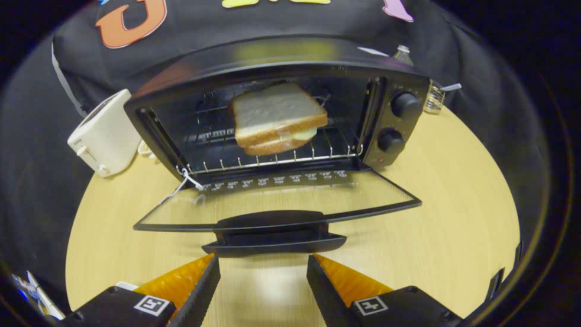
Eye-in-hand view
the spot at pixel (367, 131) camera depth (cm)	22
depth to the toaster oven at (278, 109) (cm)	23
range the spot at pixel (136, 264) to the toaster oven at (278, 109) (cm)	31
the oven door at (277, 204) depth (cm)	24
